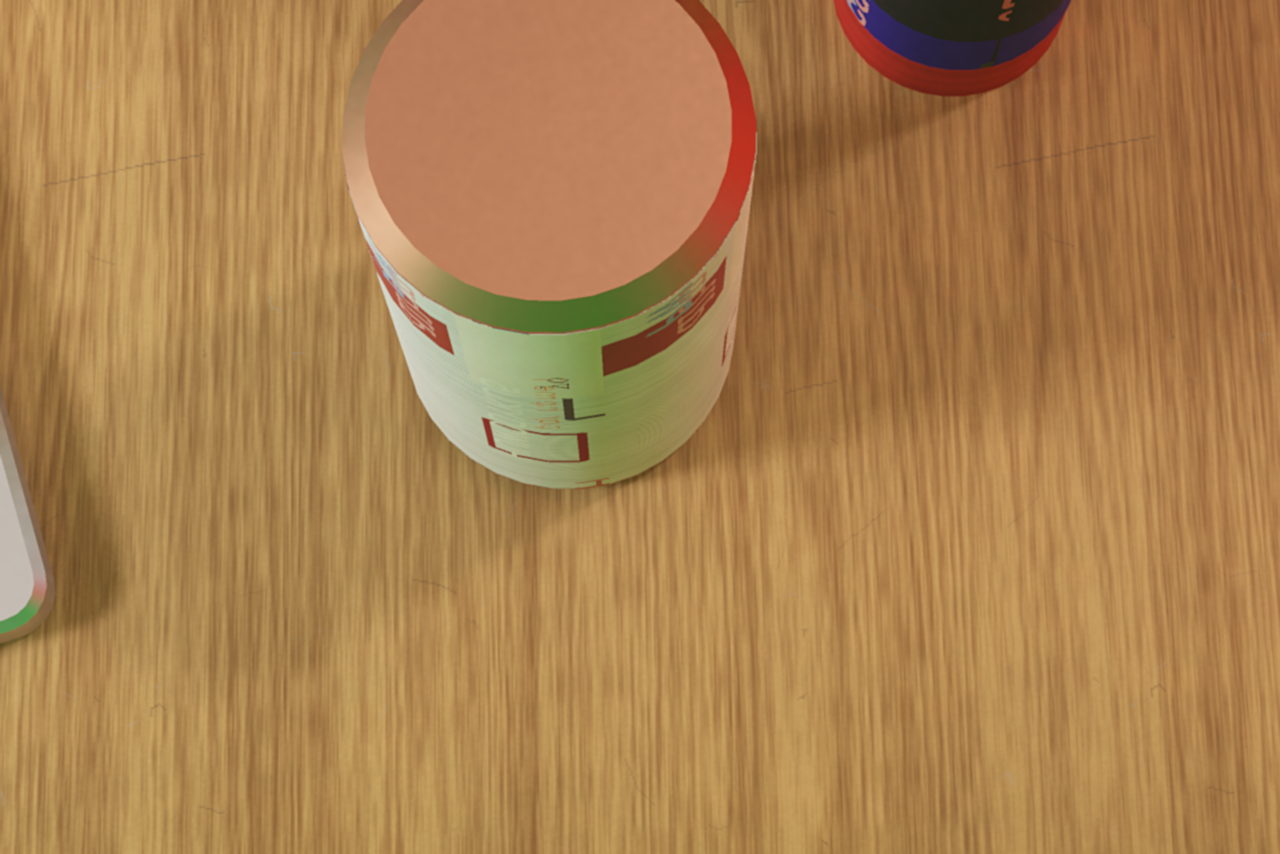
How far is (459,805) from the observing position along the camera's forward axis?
513mm

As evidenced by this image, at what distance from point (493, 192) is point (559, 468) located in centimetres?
10.2

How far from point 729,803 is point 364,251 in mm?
134

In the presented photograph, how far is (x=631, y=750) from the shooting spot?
51.5 centimetres

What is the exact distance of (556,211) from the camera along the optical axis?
1.356 feet

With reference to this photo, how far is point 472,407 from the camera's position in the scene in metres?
0.476

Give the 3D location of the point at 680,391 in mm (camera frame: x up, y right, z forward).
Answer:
(6, 7, 481)

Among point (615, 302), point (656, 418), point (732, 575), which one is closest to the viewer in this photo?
point (615, 302)

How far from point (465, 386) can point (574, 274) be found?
0.188 feet

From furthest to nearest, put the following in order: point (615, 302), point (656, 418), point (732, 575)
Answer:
point (732, 575) > point (656, 418) > point (615, 302)

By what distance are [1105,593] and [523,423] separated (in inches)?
5.02

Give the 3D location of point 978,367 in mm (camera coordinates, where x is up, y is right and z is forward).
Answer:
(12, 68, 534)

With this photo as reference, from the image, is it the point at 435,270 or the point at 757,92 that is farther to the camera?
the point at 757,92

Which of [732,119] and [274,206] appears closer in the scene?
[732,119]

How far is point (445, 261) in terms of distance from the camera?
1.350ft

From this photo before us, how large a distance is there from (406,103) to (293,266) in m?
0.127

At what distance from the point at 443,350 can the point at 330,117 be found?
11.8cm

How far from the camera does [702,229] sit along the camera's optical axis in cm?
41.3

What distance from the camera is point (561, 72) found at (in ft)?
1.374

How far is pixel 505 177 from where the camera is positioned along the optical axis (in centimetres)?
41.5

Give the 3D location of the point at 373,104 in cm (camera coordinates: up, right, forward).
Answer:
(5.1, -4.2, 41.8)

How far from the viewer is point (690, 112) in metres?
0.417
